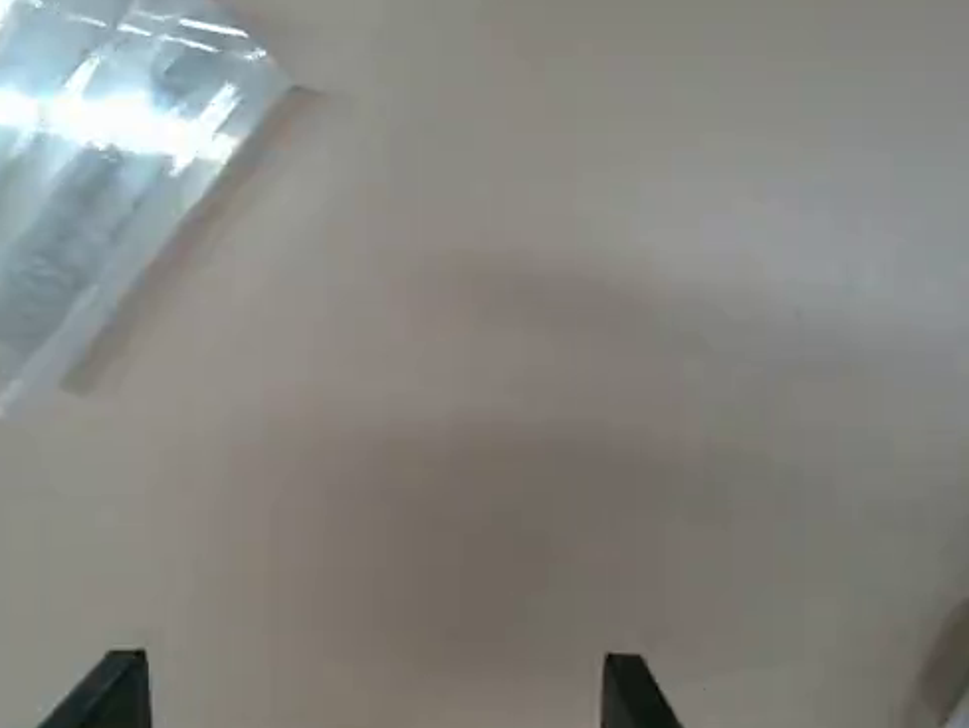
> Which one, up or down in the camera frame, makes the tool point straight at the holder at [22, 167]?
Up
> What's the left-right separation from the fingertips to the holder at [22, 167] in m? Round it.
Left by 0.22 meters
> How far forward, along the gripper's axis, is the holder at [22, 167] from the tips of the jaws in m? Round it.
0.28 meters
